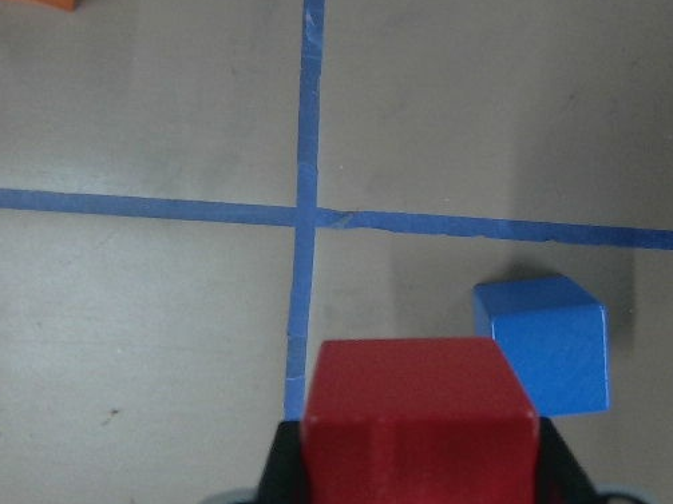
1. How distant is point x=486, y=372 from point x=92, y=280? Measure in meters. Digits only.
0.232
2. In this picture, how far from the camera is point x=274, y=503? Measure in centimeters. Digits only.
11.8
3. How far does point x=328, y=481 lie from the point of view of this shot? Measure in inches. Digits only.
5.2
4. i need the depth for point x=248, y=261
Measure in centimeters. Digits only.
31.2
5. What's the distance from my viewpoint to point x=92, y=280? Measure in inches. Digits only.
12.5
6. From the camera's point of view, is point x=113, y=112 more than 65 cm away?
No.
